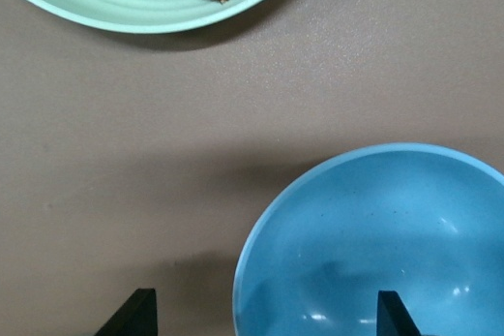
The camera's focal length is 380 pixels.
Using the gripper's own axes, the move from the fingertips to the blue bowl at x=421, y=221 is 0.074 metres right, 0.028 metres up and 0.024 metres forward.
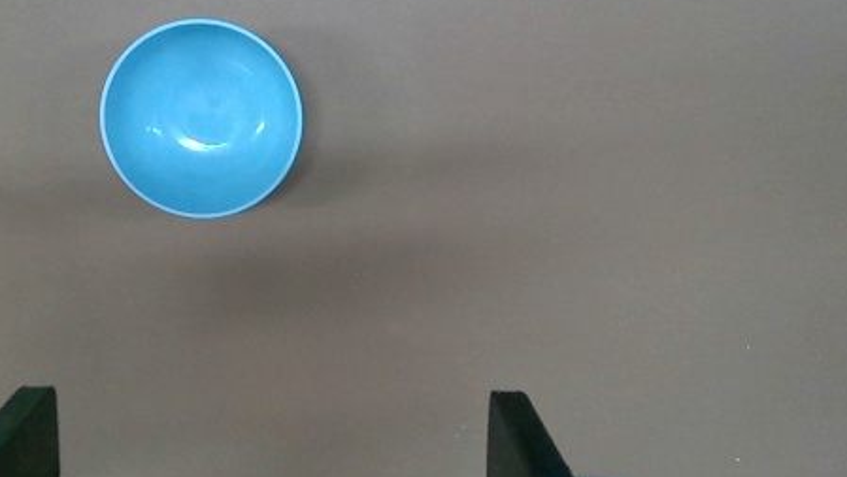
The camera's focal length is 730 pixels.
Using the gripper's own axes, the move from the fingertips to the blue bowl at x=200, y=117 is 0.078 metres left, 0.040 metres up and 0.366 metres forward.
